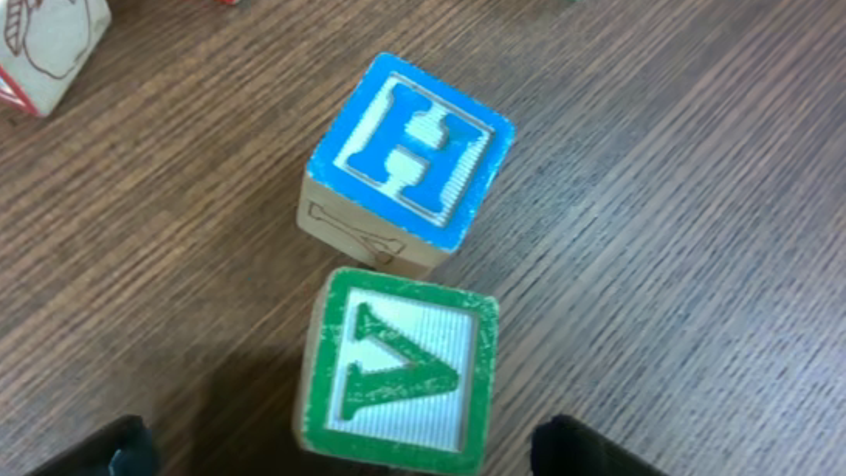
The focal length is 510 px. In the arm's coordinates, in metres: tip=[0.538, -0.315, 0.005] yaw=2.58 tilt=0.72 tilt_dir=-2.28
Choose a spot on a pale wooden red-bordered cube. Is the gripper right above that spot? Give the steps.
Pale wooden red-bordered cube: at (6, 36)
Where the gripper would land: (346, 441)
Error right in the image ≈ -0.064 m
Error up in the image ≈ 0.071 m
Image right, in the arm's axes = (cos(yaw), sin(yaw)) = (cos(2.58), sin(2.58)) = (-0.846, 0.533)
Image up, in the arm's axes = (-sin(yaw), cos(yaw)) = (-0.533, -0.846)
Move = error right · image right + error up · image up = -0.064 · (-0.846, 0.533) + 0.071 · (-0.533, -0.846) = (0.016, -0.094) m
Target = tip + move = (0.538, -0.315) + (0.016, -0.094) = (0.554, -0.409) m
Length of the move = √(0.016² + (-0.094)²) = 0.095 m
Lined up (within 0.02 m)? 0.095 ≥ 0.02, so no
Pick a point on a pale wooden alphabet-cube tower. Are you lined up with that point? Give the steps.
Pale wooden alphabet-cube tower: at (417, 143)
Where the gripper would land: (346, 441)
Error right in the image ≈ 0.010 m
Error up in the image ≈ 0.052 m
Image right, in the arm's axes = (cos(yaw), sin(yaw)) = (cos(2.58), sin(2.58)) = (-0.846, 0.533)
Image up, in the arm's axes = (-sin(yaw), cos(yaw)) = (-0.533, -0.846)
Move = error right · image right + error up · image up = 0.010 · (-0.846, 0.533) + 0.052 · (-0.533, -0.846) = (-0.036, -0.039) m
Target = tip + move = (0.538, -0.315) + (-0.036, -0.039) = (0.502, -0.354) m
Length of the move = √((-0.036)² + (-0.039)²) = 0.053 m
Lined up (within 0.02 m)? 0.053 ≥ 0.02, so no
